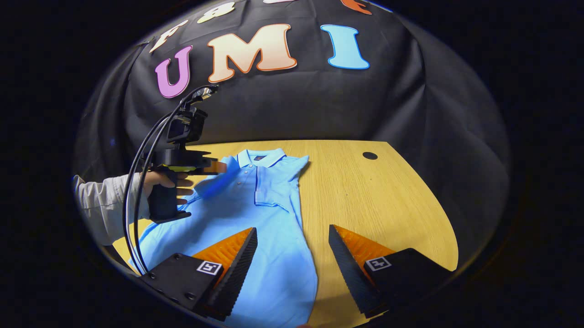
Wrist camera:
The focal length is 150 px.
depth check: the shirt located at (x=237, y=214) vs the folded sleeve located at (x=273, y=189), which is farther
The folded sleeve
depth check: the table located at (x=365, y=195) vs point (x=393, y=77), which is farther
Point (x=393, y=77)
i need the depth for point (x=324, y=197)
29.9 cm
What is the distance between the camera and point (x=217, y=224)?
24.2 cm
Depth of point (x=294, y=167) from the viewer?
38.8 cm
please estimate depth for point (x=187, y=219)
24.5 cm
